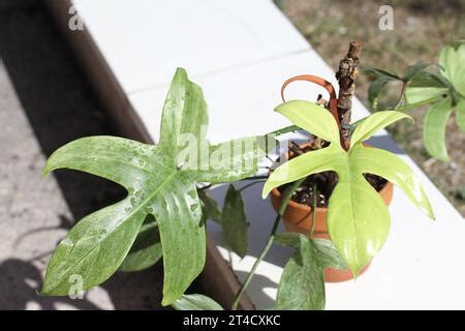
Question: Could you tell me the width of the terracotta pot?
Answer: 14.1 centimeters.

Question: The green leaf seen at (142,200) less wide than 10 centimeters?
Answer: No.

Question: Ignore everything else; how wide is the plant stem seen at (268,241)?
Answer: 0.7 centimeters.

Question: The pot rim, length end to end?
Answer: 14.7 centimeters.

